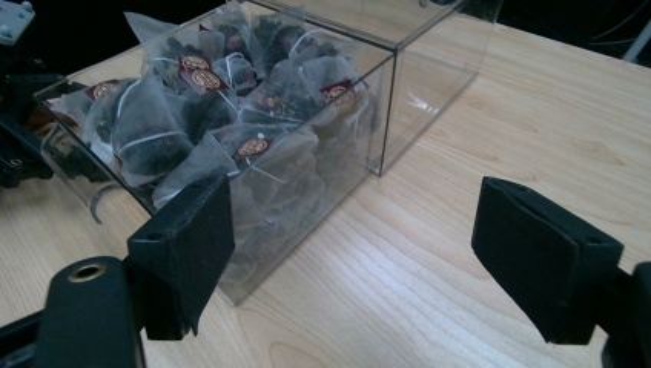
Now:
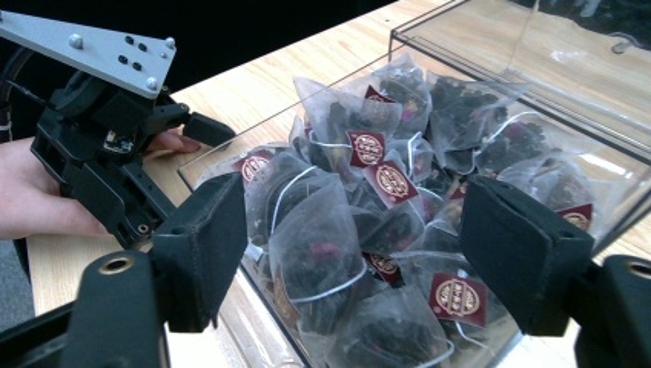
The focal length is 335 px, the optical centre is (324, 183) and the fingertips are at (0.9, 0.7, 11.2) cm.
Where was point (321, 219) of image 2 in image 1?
[139, 100]
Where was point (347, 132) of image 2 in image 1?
[177, 54]
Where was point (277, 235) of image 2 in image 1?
[116, 125]
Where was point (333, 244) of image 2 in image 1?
[153, 118]
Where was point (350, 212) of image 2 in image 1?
[164, 96]
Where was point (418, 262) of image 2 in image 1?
[228, 133]
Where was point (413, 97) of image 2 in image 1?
[236, 30]
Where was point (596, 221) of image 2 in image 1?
[360, 94]
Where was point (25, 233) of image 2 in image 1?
out of view
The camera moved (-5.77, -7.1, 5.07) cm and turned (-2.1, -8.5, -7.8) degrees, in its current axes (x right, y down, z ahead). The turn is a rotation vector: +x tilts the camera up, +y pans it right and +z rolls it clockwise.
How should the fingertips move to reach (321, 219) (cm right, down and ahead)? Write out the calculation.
Same point in image 1: (139, 100)
Lens distortion: small
Corrected for the turn = (139, 100) rotated by (2.1, 8.5, 7.8) degrees = (210, 73)
Parallax in y = 73 − 219 = -146 px
Pixels from centre = 73 − 183 = -110 px
Depth = (focal length × move down − pixels from centre × move ahead) ÷ parallax = (335 × (-7.1) − (-110) × 5.07) ÷ (-146) = (-2378.5 − (-557.7)) ÷ (-146) = -1820.8 ÷ (-146) = 12.5 cm
Right of the camera = (x − centre x) × depth ÷ focal length = (321 − 324) × 12.5 ÷ 335 = -0.1 cm
Down from the camera = (y − centre y) × depth ÷ focal length = (219 − 183) × 12.5 ÷ 335 = 1.3 cm
Offset = (right, down, depth) − fingertips = (-0.1, 1.3, 12.5) − (0.9, 0.7, 11.2) = (-1.0, 0.6, 1.3) cm
Between the fingers? maybe
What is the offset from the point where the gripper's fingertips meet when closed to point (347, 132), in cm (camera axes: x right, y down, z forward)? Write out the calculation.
Same point in image 1: (177, 54)
Lens distortion: small
Corrected for the turn = (177, 54) rotated by (2.1, 8.5, 7.8) degrees = (250, 31)
Parallax in y = 31 − 132 = -101 px
Pixels from centre = 31 − 183 = -152 px
Depth = (focal length × move down − pixels from centre × move ahead) ÷ parallax = (335 × (-7.1) − (-152) × 5.07) ÷ (-101) = (-2378.5 − (-770.64)) ÷ (-101) = -1607.86 ÷ (-101) = 15.9 cm
Right of the camera = (x − centre x) × depth ÷ focal length = (347 − 324) × 15.9 ÷ 335 = 1.1 cm
Down from the camera = (y − centre y) × depth ÷ focal length = (132 − 183) × 15.9 ÷ 335 = -2.4 cm
Offset = (right, down, depth) − fingertips = (1.1, -2.4, 15.9) − (0.9, 0.7, 11.2) = (0.2, -3.1, 4.7) cm
Between the fingers? no
